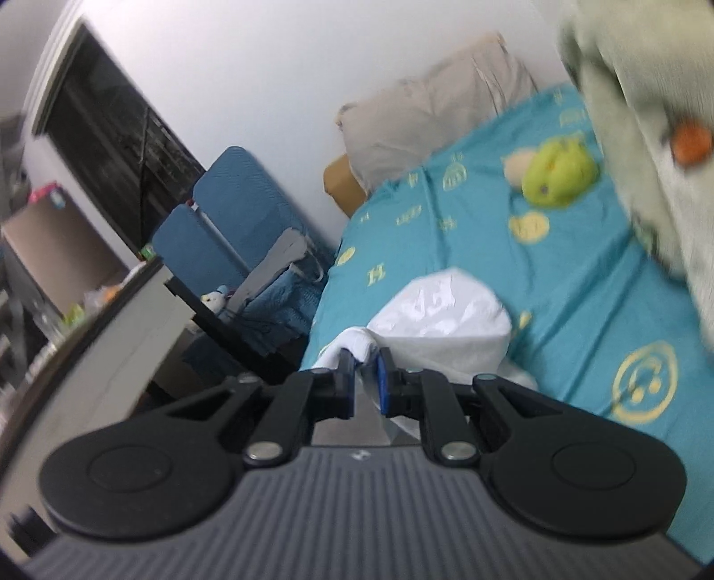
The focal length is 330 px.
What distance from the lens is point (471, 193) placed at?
0.671 meters

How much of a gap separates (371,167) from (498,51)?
24.06 inches

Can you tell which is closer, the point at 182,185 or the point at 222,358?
the point at 222,358

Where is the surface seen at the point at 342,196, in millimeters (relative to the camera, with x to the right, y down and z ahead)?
(-75, -304, 1229)

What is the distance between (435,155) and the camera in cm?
96.9

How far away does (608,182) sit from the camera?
385mm

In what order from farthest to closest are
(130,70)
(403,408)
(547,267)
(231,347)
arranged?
(130,70), (231,347), (547,267), (403,408)

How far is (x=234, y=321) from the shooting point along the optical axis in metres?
1.170

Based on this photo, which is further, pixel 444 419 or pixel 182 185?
pixel 182 185

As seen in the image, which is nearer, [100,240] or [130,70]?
[130,70]

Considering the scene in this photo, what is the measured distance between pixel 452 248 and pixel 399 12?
992 mm

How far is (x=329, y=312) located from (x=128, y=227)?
1.780 metres

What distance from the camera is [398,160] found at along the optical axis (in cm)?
103.6

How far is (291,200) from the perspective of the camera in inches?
56.37

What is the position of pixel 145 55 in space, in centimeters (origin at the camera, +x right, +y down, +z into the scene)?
(-104.7, -107.0, 105.7)

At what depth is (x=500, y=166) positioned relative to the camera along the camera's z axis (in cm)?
66.7

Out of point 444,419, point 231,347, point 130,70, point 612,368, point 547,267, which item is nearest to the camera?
point 444,419

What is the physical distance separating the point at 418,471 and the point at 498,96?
105.7cm

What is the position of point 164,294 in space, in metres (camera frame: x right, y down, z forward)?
(-0.549, 0.048, 0.799)

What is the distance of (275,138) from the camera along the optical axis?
4.185 ft

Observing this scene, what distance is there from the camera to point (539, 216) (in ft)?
1.510

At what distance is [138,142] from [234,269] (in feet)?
3.033

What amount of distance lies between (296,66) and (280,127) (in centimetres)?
27.2
